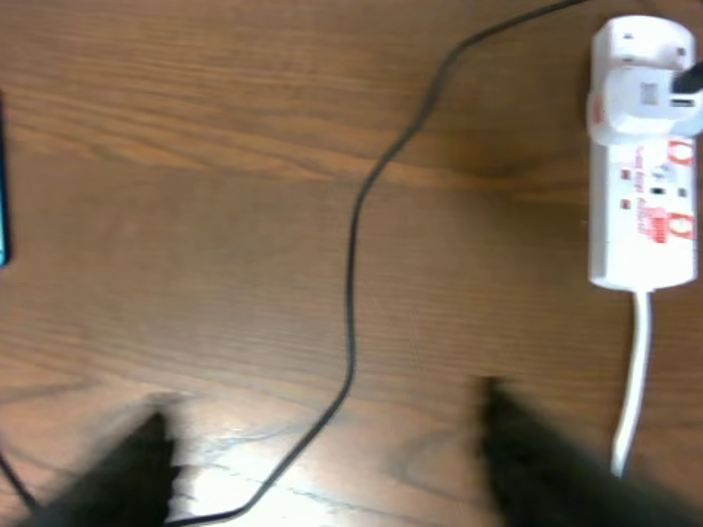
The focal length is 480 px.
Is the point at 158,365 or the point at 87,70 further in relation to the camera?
the point at 87,70

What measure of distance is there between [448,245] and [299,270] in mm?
117

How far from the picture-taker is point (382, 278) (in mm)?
370

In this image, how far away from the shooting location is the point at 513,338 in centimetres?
36.5

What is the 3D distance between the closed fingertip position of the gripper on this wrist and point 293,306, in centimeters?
27.4

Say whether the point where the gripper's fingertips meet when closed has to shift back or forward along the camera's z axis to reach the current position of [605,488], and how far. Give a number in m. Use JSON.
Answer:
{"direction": "back", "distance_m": 0.033}

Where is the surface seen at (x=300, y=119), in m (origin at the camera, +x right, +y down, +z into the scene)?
(-0.042, -0.118, 0.386)

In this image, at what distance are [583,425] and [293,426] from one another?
0.693 ft

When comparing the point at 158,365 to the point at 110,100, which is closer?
the point at 158,365

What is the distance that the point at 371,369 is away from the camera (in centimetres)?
36.1

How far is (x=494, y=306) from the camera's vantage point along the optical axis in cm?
36.8

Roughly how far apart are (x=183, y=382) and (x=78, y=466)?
104 millimetres

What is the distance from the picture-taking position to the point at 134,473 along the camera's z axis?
66 millimetres

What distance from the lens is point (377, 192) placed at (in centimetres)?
37.9

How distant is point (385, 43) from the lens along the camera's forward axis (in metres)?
0.395

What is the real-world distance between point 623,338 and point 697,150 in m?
0.160

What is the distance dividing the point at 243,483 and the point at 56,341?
0.611 feet

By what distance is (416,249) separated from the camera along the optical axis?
37.3 centimetres

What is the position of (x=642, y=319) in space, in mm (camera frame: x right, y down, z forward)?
(209, 41, 361)

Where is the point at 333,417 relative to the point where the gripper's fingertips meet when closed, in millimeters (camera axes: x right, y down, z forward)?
(-6, 81, 262)

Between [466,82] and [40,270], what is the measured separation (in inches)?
14.93

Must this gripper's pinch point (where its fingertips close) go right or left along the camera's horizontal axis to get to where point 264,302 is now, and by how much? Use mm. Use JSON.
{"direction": "left", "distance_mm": 60}

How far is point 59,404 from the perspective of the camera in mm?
354

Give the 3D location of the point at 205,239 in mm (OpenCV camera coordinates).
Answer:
(-117, -19, 372)

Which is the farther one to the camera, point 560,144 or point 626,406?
point 560,144
